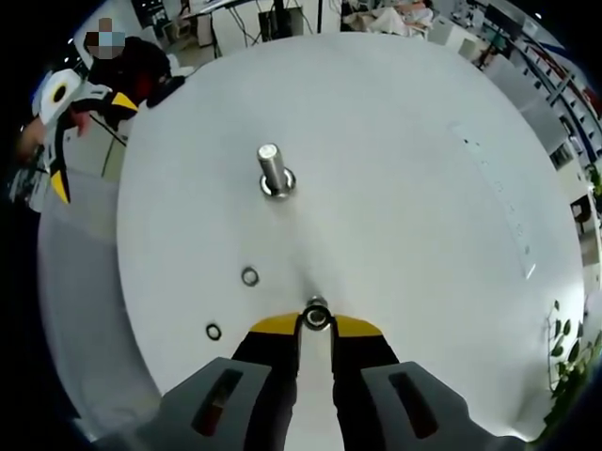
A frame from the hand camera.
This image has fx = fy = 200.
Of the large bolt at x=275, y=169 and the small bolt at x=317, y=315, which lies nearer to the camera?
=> Closer: the small bolt
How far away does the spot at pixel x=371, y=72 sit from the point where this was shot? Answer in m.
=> It's about 0.281 m away.
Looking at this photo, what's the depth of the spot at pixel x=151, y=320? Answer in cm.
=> I'd say 17.1 cm.
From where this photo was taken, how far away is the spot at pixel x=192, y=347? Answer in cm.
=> The spot at pixel x=192, y=347 sits about 16.5 cm away.
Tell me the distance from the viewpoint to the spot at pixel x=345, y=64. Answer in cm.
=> About 29.0 cm.
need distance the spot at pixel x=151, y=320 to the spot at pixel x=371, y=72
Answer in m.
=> They're about 0.530 m apart.
